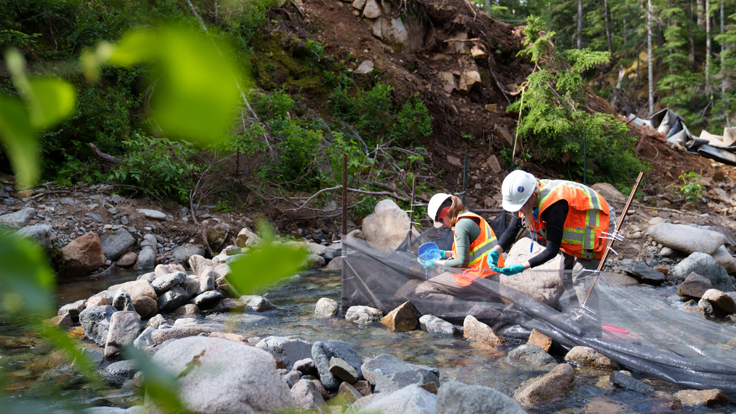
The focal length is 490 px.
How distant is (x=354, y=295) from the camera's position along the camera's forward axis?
5133 millimetres

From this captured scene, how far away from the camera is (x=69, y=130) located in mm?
1436

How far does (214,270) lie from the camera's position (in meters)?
5.55

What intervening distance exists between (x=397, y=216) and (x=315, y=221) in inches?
62.6

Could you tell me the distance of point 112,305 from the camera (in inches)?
192

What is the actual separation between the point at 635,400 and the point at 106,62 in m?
3.85

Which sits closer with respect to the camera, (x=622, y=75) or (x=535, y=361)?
(x=535, y=361)

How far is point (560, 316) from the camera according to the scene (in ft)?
13.5

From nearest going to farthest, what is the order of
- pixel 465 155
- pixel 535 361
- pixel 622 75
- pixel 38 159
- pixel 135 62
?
pixel 135 62 < pixel 38 159 < pixel 535 361 < pixel 465 155 < pixel 622 75

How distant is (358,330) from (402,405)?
2519 mm

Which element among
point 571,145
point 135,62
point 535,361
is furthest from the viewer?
point 571,145

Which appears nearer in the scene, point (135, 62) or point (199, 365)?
point (135, 62)

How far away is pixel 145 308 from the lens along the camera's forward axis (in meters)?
4.95

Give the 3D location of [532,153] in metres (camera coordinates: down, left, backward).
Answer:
(-1.45, -4.41, -13.11)

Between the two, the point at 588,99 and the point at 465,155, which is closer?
the point at 465,155

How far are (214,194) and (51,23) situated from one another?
25.4 ft

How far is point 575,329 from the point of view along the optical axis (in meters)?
4.07

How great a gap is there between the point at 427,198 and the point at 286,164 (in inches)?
119

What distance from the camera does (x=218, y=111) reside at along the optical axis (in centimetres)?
32

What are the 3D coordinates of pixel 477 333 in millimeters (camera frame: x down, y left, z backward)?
(1162, -1007, -4488)

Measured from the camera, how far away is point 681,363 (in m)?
3.50

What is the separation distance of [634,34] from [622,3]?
68.4 inches

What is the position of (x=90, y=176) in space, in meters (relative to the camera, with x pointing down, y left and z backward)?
(-0.49, 4.56, -8.02)
